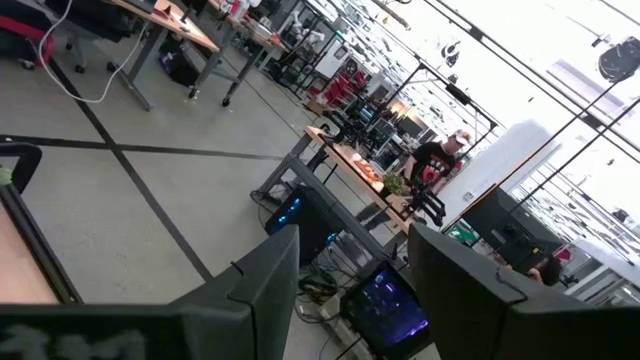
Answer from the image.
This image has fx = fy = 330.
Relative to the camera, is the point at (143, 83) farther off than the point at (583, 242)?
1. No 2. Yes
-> 1
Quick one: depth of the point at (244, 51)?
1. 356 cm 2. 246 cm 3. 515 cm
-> 3
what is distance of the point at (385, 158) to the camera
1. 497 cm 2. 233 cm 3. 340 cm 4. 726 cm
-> 3
